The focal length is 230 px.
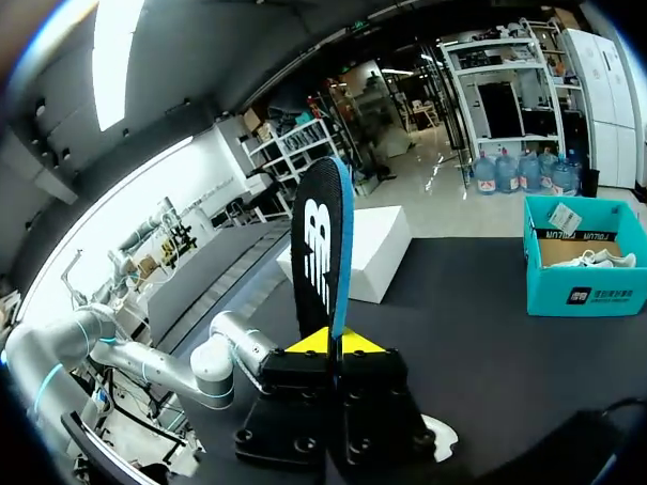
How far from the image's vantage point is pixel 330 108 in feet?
9.72

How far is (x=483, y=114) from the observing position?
1.77 meters

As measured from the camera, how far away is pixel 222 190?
170.99 inches

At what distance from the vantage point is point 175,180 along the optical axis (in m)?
3.75

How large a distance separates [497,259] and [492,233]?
1438 mm

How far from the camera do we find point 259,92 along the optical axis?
3.72 metres

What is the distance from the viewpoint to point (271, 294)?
898 mm

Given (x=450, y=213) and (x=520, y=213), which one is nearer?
(x=520, y=213)

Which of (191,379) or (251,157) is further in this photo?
(251,157)

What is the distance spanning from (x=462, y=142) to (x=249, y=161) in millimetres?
4349

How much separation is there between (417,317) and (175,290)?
184.0 cm

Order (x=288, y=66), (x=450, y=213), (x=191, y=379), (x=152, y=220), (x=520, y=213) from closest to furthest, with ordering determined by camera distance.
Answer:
1. (x=191, y=379)
2. (x=152, y=220)
3. (x=520, y=213)
4. (x=450, y=213)
5. (x=288, y=66)

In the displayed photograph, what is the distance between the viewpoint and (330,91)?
280.2 cm

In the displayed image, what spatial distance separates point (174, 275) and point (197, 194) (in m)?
2.70

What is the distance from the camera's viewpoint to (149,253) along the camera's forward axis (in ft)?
10.59

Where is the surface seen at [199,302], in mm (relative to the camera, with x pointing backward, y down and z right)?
(-1167, 356, -748)

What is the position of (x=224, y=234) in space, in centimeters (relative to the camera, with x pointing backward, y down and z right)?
(-224.9, -8.8, -106.9)
